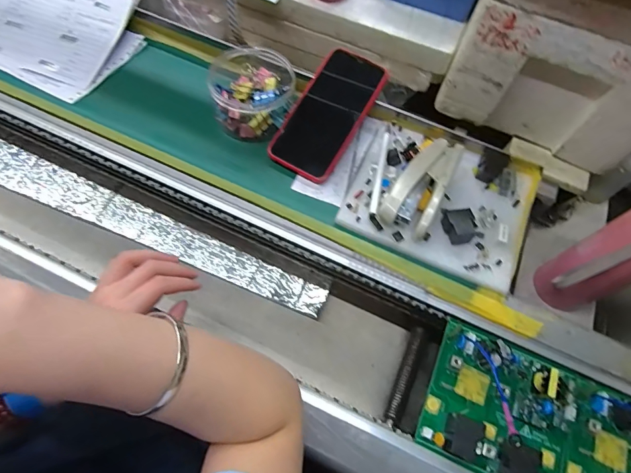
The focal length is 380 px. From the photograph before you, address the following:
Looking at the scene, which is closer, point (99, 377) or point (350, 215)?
point (99, 377)

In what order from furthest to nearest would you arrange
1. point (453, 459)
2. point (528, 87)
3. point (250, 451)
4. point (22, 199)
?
point (22, 199), point (528, 87), point (453, 459), point (250, 451)

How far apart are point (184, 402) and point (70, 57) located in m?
0.480

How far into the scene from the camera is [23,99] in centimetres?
45.3

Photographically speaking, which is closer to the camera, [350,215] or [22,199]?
[350,215]

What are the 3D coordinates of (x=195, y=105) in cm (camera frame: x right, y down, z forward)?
(-15.1, -16.4, 47.7)

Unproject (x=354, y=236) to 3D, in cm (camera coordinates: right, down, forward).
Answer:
(4.1, 0.0, 40.4)

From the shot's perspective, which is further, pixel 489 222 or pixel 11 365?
pixel 489 222

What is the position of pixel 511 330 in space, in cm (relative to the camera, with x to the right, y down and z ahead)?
(19.3, 9.3, 37.4)

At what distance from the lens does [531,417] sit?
0.349 metres

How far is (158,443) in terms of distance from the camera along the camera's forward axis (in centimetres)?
40.8

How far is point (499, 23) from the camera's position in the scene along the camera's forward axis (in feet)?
1.395

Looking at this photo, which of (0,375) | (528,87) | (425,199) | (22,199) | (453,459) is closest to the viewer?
(0,375)

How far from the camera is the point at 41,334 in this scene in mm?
172

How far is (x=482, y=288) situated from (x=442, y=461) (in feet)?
0.538

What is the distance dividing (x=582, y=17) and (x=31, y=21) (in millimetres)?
668

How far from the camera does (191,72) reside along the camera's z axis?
49.5 centimetres

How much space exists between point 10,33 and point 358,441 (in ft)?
2.130

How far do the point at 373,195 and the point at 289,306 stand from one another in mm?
177

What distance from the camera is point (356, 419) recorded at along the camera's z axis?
33.5 cm

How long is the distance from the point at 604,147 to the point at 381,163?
29.9cm

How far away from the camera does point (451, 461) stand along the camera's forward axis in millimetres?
324

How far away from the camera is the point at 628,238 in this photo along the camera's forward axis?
0.382m
